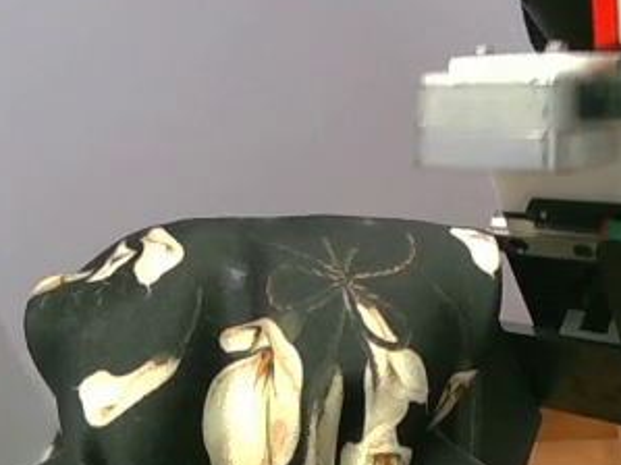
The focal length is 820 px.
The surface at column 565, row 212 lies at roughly 23cm from the camera.
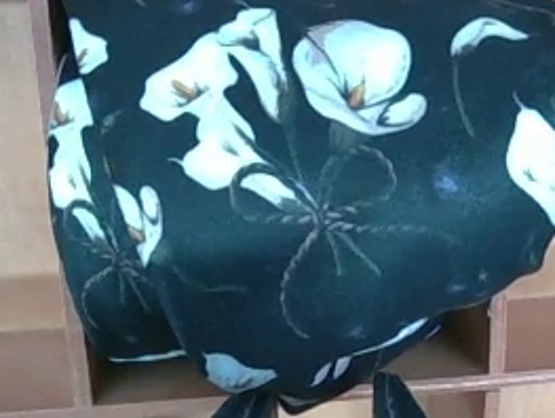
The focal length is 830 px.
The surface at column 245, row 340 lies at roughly 12cm from the camera.
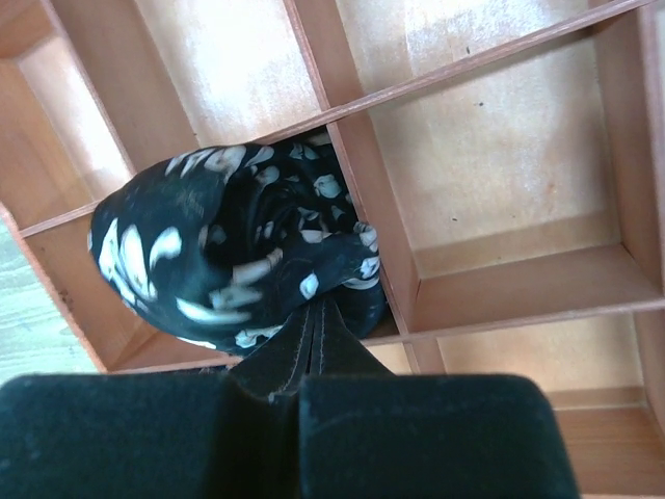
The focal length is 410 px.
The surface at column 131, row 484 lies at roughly 3cm from the camera.
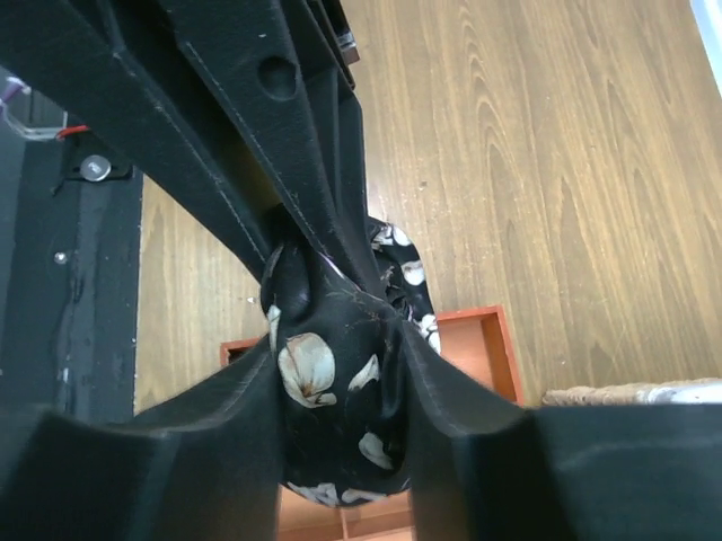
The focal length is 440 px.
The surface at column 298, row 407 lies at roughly 11cm from the camera.
